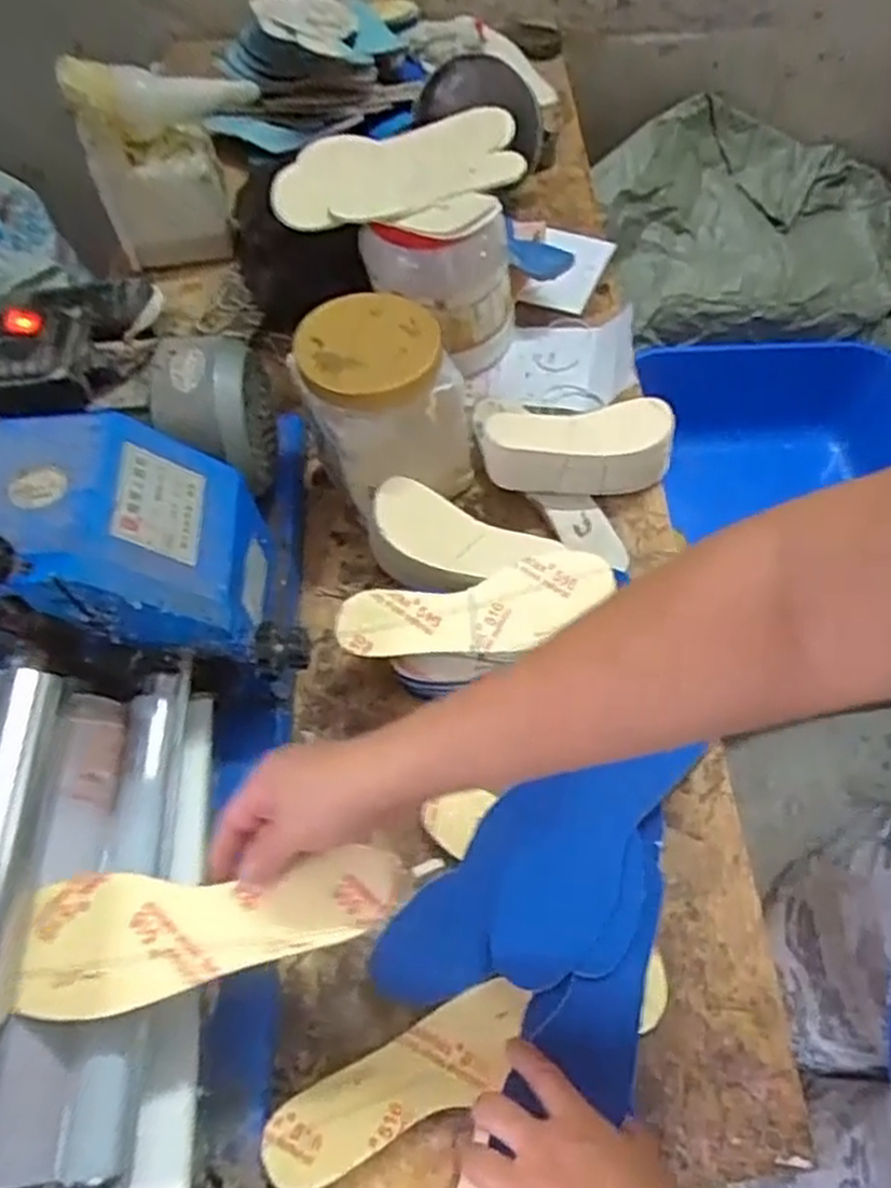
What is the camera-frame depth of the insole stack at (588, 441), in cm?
77.7
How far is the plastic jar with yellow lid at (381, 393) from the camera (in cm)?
73.2
